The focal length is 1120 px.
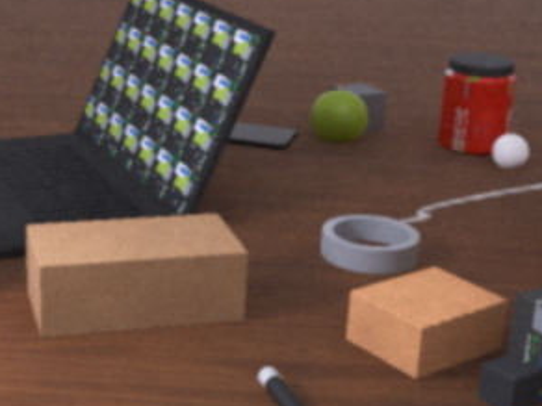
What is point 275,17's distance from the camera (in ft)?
7.555

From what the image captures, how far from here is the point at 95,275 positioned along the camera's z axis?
902 millimetres

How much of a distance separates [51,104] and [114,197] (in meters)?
0.434

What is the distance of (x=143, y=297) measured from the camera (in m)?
0.923

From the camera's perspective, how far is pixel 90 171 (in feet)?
4.178

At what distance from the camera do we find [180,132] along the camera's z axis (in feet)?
3.898

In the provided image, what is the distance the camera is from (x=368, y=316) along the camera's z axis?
2.997 ft

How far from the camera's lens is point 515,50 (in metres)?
2.101

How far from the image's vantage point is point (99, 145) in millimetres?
1347

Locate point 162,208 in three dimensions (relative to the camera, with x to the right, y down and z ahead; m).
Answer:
(-0.115, 0.006, 1.174)

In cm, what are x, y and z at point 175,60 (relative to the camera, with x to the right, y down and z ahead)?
(-10.7, -16.0, 124.7)

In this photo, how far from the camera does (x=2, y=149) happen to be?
4.375ft

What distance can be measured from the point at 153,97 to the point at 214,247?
14.54 inches

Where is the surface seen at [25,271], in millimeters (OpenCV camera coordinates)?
(-230, 64, 1029)
